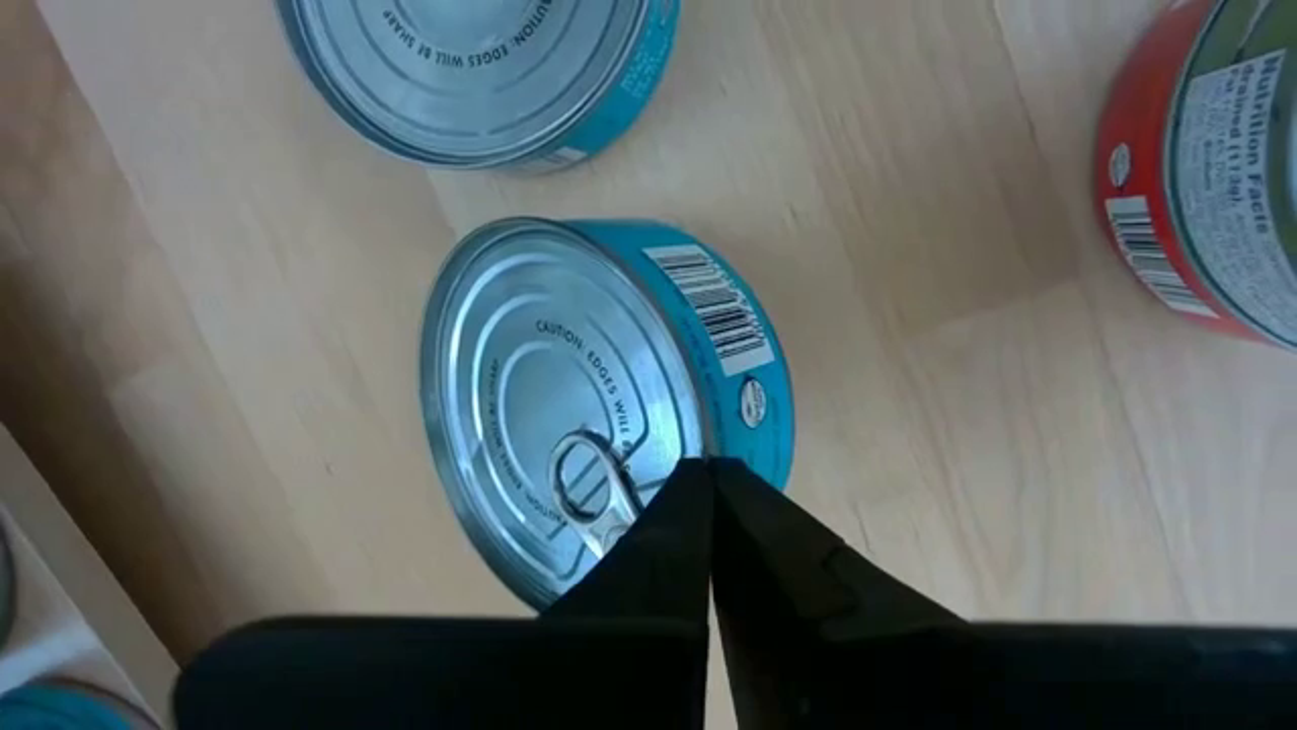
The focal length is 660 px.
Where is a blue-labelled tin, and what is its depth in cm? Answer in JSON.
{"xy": [588, 408], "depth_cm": 12.1}
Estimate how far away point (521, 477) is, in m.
0.13
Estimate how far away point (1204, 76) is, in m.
0.10
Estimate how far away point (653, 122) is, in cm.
16.2
